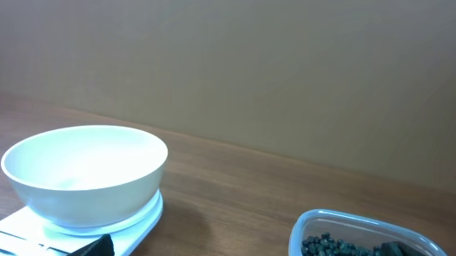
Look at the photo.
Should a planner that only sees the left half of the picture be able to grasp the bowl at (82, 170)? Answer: yes
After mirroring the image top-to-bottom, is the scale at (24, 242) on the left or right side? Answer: left
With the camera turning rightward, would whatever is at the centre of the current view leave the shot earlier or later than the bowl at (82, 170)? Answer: later
